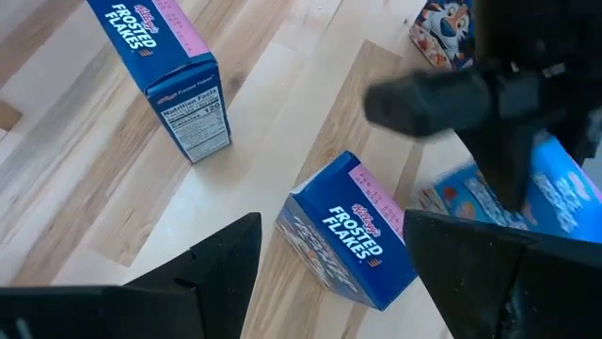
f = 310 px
What is the distance between the surface at (140, 149) and the surface at (68, 206), measured point to point (centimetres)? Answer: ~7.0 cm
Can you see whether the surface at (8, 220) or the surface at (547, 294) is farther from the camera? Answer: The farther one is the surface at (8, 220).
Given the surface at (63, 61) and the surface at (277, 29), return the one closer to the camera. Answer: The surface at (63, 61) is nearer the lens.
Distance of the surface at (140, 149) from camera < 10 cm? Yes or no? Answer: no
Checking: how far is the surface at (75, 81) from my camera right now (centimetres)? Answer: About 26.3 cm from the camera.
From the camera, how far is the surface at (68, 206) (centimetres)? Answer: About 23.9 cm from the camera.
Not the pixel distance, the real one: how far is the surface at (8, 220) from the surface at (63, 61) (centimetres)? Answer: Around 13.9 cm.
